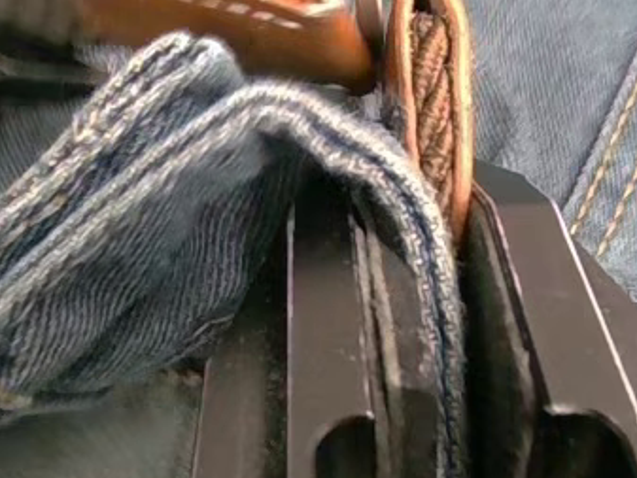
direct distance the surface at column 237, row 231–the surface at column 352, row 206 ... 1.1 centimetres
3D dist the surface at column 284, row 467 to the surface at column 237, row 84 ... 3.6 centimetres
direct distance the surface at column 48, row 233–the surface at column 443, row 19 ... 4.5 centimetres
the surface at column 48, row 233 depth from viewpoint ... 7.0 centimetres
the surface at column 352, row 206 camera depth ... 7.1 centimetres
